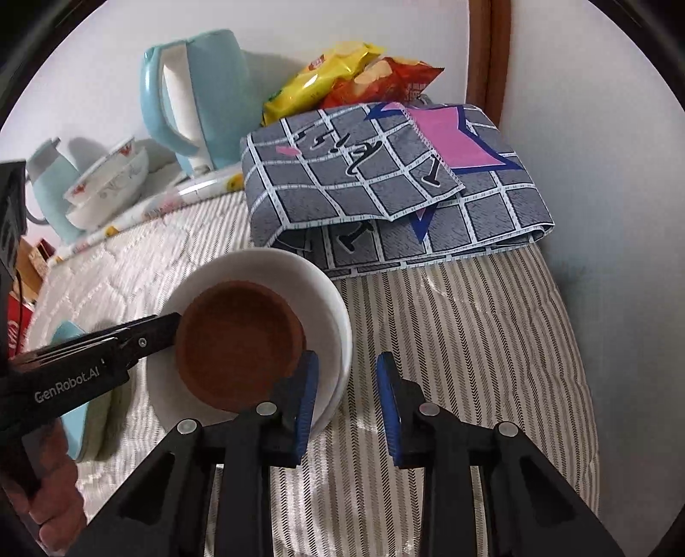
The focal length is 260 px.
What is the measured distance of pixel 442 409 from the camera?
7.5cm

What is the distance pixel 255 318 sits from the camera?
0.418 feet

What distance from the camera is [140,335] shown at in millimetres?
107

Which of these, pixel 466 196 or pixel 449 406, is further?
pixel 466 196

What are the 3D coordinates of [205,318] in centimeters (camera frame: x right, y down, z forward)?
(-7.6, 1.4, 12.5)

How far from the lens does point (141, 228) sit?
28.2 cm

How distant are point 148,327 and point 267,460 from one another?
10.4 cm

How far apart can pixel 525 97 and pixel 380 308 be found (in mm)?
396

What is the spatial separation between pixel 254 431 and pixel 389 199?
0.184 m

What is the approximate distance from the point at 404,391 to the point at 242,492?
0.063 metres

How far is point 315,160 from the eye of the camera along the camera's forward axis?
21.3 centimetres

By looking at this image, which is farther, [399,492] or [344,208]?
[344,208]

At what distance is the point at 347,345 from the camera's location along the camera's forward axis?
115mm

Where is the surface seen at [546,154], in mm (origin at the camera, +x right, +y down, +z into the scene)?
(285, -196, 259)

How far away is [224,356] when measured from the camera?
4.63 inches

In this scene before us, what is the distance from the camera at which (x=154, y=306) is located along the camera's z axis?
0.211 meters

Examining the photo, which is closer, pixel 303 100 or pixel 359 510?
pixel 359 510

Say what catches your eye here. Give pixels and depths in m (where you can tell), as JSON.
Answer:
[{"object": "brown bowl", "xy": [240, 338], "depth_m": 0.123}, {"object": "white bowl", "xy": [325, 291], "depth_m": 0.133}, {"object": "light blue plate", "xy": [81, 411]}]
